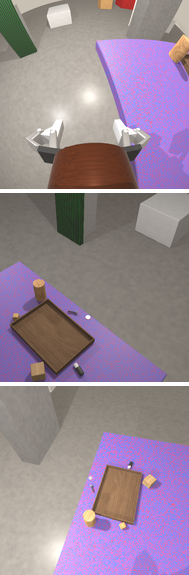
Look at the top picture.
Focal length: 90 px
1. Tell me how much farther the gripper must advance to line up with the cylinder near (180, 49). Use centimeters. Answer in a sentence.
Only counting the approach direction, the cylinder near (180, 49) is forward of the fingertip plane by 8.0 centimeters.
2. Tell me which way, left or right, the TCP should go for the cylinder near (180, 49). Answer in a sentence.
Relative to the end effector, the cylinder near (180, 49) falls on the right.
